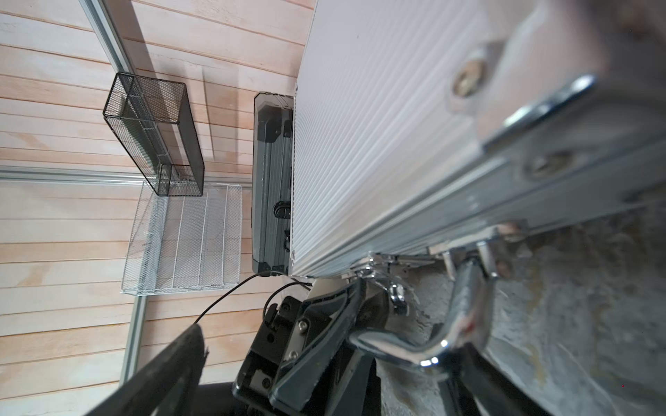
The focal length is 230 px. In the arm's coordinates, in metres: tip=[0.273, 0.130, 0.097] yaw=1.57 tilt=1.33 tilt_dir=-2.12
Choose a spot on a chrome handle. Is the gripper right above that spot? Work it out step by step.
Chrome handle: pixel (432, 346)
Spot straight below the gripper: (486, 315)
Gap right in the picture ≈ 0.027 m (measured parallel to the ground, though from here the point appears left of the landing spot)
Gap up in the picture ≈ 0.005 m (measured parallel to the ground, though from here the point appears below the landing spot)
Picture right, in the arm's axes = (cos(yaw), sin(yaw)) = (cos(1.57), sin(1.57)) = (0.001, 1.000)
Picture up, in the arm's axes = (-sin(yaw), cos(yaw)) = (-1.000, 0.001)
Move = gap right × picture right + gap up × picture up = 0.027 × (0.001, 1.000) + 0.005 × (-1.000, 0.001) = (-0.005, 0.027) m
Target = tip + move = (0.273, 0.130) + (-0.005, 0.027) = (0.268, 0.157) m
Distance to move = √((-0.005)² + 0.027²) = 0.027 m
Lined up (within 0.02 m)? 0.027 ≥ 0.02, so no
